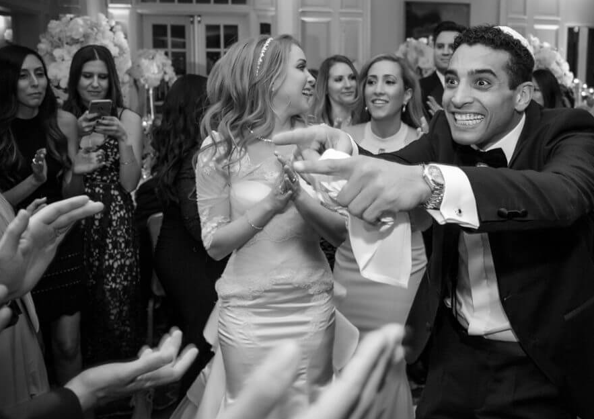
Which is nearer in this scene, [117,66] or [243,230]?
[243,230]

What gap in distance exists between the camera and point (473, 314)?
1.68m

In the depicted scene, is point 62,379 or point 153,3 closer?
point 62,379

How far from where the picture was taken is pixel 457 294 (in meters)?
1.75

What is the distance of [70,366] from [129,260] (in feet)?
1.80

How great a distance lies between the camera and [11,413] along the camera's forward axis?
2.94 ft

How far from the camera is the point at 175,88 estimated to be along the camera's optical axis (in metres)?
2.89

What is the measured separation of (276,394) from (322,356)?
1.41 m

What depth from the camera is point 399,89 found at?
3342 mm

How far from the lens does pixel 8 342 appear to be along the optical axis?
1.99 meters

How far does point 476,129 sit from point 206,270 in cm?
159

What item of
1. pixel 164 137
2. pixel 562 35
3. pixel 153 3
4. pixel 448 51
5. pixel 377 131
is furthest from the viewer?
pixel 562 35

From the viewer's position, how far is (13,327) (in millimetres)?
2012

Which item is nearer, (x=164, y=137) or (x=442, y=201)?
(x=442, y=201)

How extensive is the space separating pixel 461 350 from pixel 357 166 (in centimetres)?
89

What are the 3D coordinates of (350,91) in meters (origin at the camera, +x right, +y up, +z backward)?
(0.31, 0.70, -3.75)

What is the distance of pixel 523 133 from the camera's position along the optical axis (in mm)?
1598

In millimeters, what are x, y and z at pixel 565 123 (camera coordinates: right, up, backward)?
(634, 204, -1502)

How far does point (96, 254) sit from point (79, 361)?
50cm

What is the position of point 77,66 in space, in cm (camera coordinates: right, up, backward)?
(-110, 72, -317)

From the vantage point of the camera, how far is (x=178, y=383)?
11.4 ft

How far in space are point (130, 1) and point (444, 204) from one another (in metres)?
8.62

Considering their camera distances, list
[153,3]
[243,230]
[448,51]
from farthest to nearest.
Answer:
1. [153,3]
2. [448,51]
3. [243,230]
